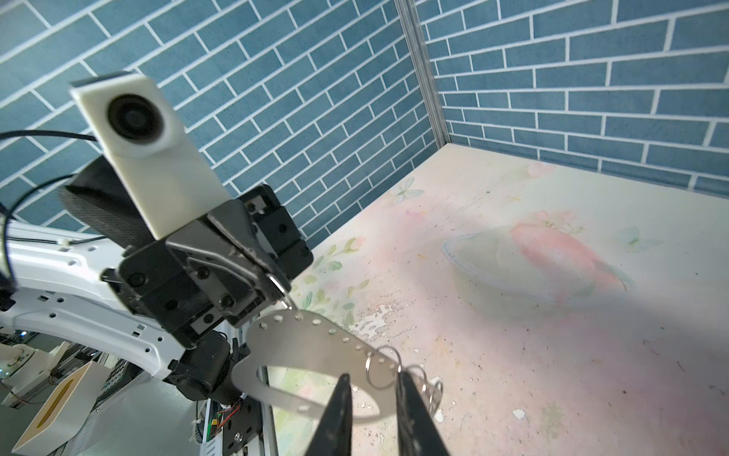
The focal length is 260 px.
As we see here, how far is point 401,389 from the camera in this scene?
3.27 inches

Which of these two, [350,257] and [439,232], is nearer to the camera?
[439,232]

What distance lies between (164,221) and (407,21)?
2.483ft

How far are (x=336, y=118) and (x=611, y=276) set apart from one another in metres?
0.638

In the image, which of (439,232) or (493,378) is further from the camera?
(439,232)

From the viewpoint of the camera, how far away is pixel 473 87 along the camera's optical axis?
63.8cm

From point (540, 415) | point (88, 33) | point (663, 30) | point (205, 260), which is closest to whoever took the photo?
point (205, 260)

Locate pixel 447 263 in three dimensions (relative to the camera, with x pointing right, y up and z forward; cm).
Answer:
(14.6, -4.4, 48.9)

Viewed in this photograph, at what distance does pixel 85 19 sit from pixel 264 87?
28.3 cm

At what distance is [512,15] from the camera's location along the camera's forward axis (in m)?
0.469

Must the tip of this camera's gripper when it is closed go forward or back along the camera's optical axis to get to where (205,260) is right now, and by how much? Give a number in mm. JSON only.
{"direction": "forward", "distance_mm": 25}

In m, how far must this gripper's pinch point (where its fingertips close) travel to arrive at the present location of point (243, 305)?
0.075

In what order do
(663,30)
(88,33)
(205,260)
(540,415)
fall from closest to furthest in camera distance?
(205,260)
(540,415)
(663,30)
(88,33)

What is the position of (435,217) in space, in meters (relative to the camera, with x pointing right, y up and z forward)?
(0.148, 0.044, 0.591)

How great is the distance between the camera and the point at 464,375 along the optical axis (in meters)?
0.349

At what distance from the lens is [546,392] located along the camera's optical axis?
29.9 cm

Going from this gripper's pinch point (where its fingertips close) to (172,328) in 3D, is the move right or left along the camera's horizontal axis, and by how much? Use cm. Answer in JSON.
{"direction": "left", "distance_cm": 10.8}

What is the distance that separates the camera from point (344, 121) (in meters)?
0.697

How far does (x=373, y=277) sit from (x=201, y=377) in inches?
13.12

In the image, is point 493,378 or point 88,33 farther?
point 88,33

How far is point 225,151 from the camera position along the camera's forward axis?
601 mm

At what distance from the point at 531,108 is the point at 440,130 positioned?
30.5 cm

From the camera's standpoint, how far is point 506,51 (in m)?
0.517

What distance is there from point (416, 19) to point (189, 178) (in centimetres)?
74.3

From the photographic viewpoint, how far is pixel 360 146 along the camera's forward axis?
29.32 inches

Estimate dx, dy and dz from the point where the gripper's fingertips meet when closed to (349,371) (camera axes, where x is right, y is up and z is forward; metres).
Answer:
(-0.009, -0.007, 0.023)

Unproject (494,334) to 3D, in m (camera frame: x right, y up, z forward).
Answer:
(0.176, -0.128, 0.367)
